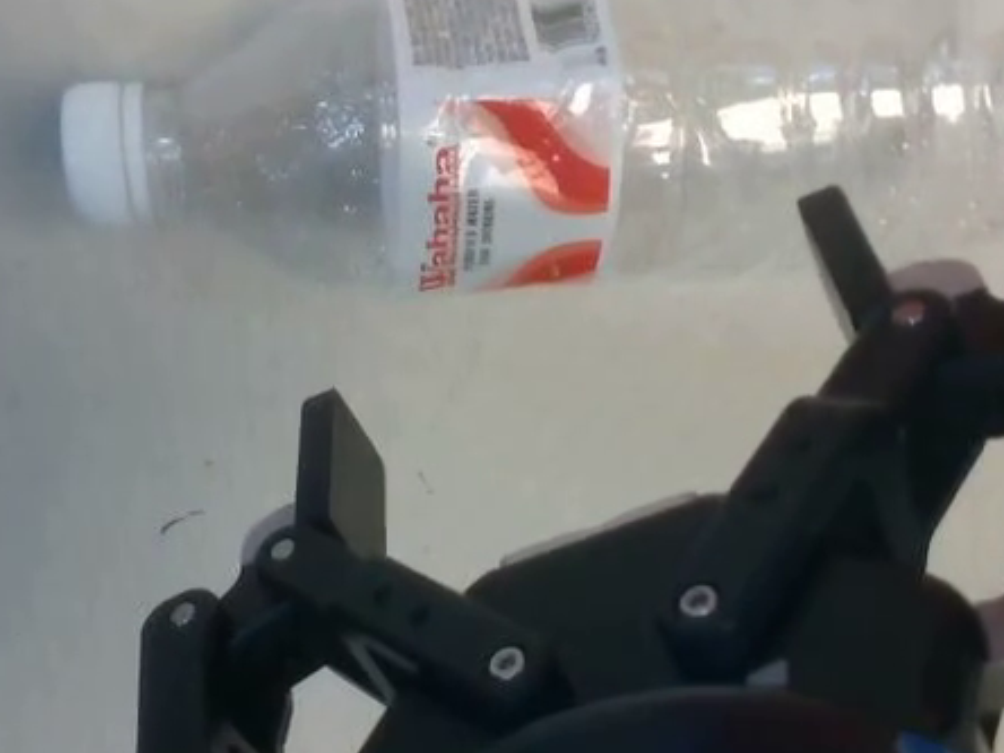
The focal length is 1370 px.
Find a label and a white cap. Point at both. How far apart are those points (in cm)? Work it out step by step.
Label: at (507, 62), depth ≈ 29.1 cm
White cap: at (105, 163), depth ≈ 30.3 cm
Gap in the image plane ≈ 8.9 cm
Depth gap = 30.3 − 29.1 = 1.2 cm
Straight-line distance = √(gap in the image plane² + depth gap²) = √(8.9² + 1.2²) = 9.0 cm
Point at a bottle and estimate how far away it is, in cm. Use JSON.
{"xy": [428, 134], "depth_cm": 29.0}
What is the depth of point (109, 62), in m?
0.33
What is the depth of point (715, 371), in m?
0.42
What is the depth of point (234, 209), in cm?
30.7
